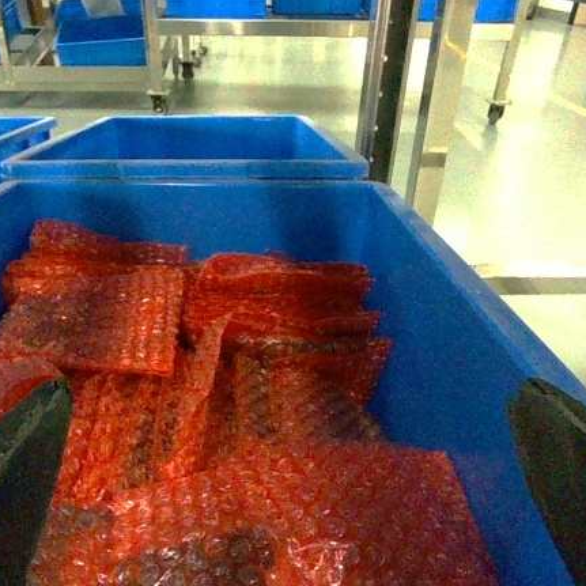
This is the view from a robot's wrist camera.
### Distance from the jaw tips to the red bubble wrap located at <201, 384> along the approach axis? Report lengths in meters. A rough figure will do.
0.18 meters.

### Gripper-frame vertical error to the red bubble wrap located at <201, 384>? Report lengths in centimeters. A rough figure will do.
Down: 16 centimeters.

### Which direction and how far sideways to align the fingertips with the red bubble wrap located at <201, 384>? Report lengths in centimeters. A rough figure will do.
Left: 3 centimeters.

